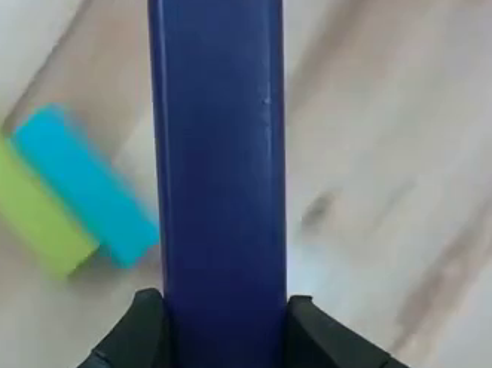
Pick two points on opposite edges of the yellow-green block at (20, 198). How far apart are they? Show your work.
True span ≈ 2.2 cm
Edge pixels: (3, 215), (41, 181)
Span in the image = sqrt((41 - 3)^2 + (215 - 181)^2) = 51 px
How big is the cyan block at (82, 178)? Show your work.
True span ≈ 7.5 cm
Edge pixels: (29, 119), (146, 249)
Span in the image = sqrt((146 - 29)^2 + (249 - 119)^2) = 175 px
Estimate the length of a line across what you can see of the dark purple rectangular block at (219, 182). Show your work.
True span ≈ 2.3 cm
Edge pixels: (160, 185), (283, 179)
Span in the image = sqrt((283 - 160)^2 + (185 - 179)^2) = 123 px
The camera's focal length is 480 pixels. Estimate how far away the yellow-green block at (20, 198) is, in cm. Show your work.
Depth = focal length * true span / span in the image = 480 * 2.2 / 51 = 20.7 cm
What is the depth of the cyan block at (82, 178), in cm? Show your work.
Depth = focal length * true span / span in the image = 480 * 7.5 / 175 = 20.6 cm
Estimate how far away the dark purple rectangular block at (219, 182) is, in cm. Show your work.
Depth = focal length * true span / span in the image = 480 * 2.3 / 123 = 9.0 cm
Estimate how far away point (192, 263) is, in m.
0.091
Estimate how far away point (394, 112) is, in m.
0.232
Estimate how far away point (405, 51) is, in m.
0.233
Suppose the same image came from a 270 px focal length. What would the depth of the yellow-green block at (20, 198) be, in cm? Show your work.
Depth = focal length * true span / span in the image = 270 * 2.2 / 51 = 11.6 cm
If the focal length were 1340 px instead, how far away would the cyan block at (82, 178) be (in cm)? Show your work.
Depth = focal length * true span / span in the image = 1340 * 7.5 / 175 = 57.4 cm
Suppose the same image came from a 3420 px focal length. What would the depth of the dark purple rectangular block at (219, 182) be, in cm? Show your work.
Depth = focal length * true span / span in the image = 3420 * 2.3 / 123 = 64.0 cm
